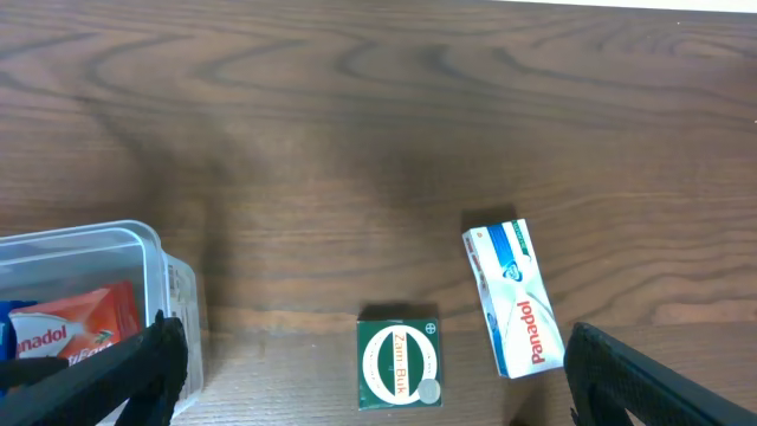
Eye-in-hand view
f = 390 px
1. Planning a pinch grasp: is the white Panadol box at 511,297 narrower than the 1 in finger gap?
Nope
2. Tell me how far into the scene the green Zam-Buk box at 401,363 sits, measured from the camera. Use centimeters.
Approx. 28.6 cm
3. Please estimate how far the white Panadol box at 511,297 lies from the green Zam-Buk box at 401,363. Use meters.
Approx. 0.101 m
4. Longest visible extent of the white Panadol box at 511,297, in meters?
Approx. 0.117 m
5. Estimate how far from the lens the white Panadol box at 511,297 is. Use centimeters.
Approx. 30.3 cm
